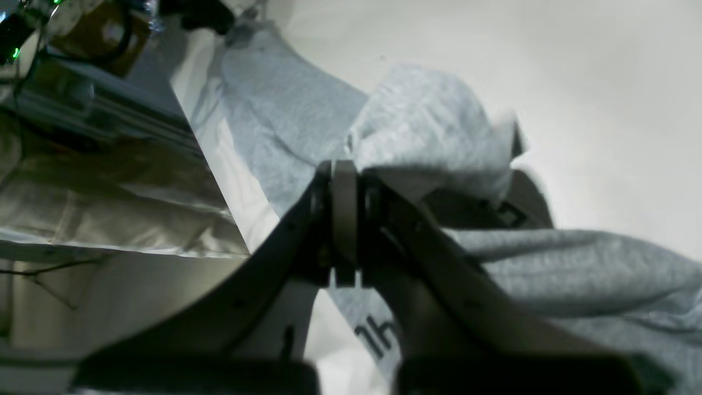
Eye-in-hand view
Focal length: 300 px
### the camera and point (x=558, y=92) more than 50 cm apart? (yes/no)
no

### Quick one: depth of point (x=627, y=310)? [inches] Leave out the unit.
7.3

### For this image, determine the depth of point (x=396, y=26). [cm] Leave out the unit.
38.3

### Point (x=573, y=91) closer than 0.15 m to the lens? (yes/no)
no

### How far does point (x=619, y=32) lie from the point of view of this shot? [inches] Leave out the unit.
9.7

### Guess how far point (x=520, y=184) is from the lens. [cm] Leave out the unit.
26.0

